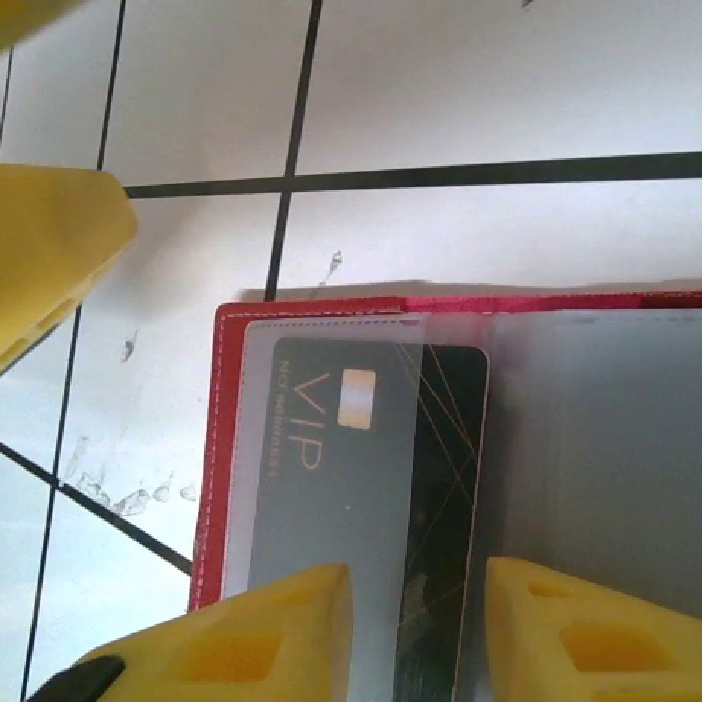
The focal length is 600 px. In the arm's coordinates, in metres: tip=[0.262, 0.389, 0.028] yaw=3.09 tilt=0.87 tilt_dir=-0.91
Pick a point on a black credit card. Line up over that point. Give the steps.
Black credit card: at (360, 488)
Where the gripper would land: (453, 583)
Gap right in the picture ≈ -0.020 m
Gap up in the picture ≈ 0.016 m
Picture right, in the arm's axes = (cos(yaw), sin(yaw)) = (cos(3.09), sin(3.09)) = (-0.999, 0.052)
Picture up, in the arm's axes = (-sin(yaw), cos(yaw)) = (-0.052, -0.999)
Move = gap right × picture right + gap up × picture up = -0.020 × (-0.999, 0.052) + 0.016 × (-0.052, -0.999) = (0.019, -0.017) m
Target = tip + move = (0.262, 0.389) + (0.019, -0.017) = (0.281, 0.372) m
Length of the move = √(0.019² + (-0.017)²) = 0.025 m
Lined up before moving (within 0.02 m)? 0.025 ≥ 0.02, so no
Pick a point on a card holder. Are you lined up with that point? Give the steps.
Card holder: at (230, 456)
Where the gripper would land: (453, 583)
Gap right in the picture ≈ -0.060 m
Gap up in the picture ≈ 0.023 m
Picture right, in the arm's axes = (cos(yaw), sin(yaw)) = (cos(3.09), sin(3.09)) = (-0.999, 0.052)
Picture up, in the arm's axes = (-sin(yaw), cos(yaw)) = (-0.052, -0.999)
Move = gap right × picture right + gap up × picture up = -0.060 × (-0.999, 0.052) + 0.023 × (-0.052, -0.999) = (0.059, -0.026) m
Target = tip + move = (0.262, 0.389) + (0.059, -0.026) = (0.321, 0.363) m
Length of the move = √(0.059² + (-0.026)²) = 0.064 m
Lined up (within 0.02 m)? 0.064 ≥ 0.02, so no
